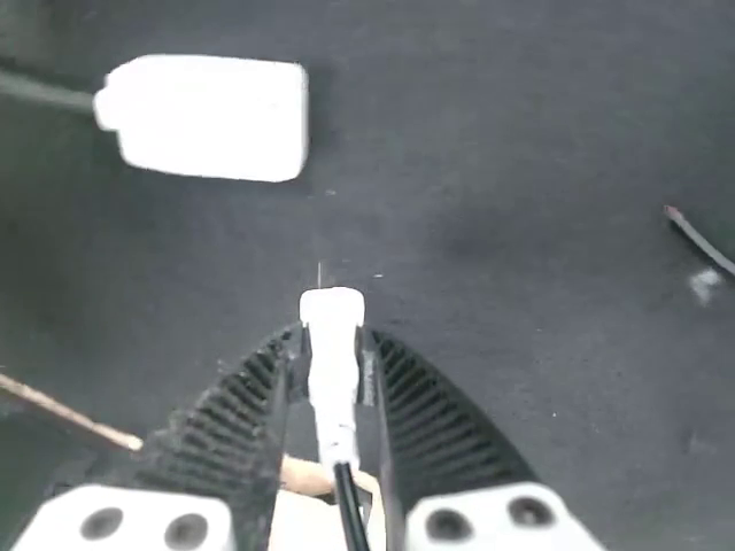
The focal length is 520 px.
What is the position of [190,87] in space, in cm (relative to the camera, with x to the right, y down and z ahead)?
(-4.7, -4.9, 14.2)

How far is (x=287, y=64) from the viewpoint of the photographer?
0.15 m

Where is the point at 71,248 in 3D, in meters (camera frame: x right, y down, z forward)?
(-0.105, -0.007, 0.190)

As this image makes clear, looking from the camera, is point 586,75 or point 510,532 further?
point 586,75

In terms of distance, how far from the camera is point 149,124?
0.488ft

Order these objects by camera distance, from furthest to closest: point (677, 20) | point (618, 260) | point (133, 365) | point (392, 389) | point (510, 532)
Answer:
point (133, 365)
point (618, 260)
point (677, 20)
point (392, 389)
point (510, 532)

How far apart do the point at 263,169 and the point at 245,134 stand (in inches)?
0.48

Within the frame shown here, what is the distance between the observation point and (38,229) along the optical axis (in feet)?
0.61

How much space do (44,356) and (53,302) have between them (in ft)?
0.10

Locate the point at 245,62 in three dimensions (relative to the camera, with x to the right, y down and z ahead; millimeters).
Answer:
(-33, -59, 150)

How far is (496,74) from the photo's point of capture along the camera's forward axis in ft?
0.49

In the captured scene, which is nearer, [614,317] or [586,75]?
[586,75]

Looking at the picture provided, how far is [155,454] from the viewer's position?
86 millimetres

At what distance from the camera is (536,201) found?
0.17 meters

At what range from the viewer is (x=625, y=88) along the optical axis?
150mm

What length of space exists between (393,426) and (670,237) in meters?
0.13

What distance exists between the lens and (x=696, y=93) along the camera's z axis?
149 millimetres

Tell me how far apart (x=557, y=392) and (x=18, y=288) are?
0.703 feet

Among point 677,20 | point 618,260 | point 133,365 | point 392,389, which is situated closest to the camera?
point 392,389

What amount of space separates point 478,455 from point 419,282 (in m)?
0.10

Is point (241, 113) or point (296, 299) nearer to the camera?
point (241, 113)

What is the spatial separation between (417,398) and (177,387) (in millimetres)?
151

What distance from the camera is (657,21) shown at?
0.14m
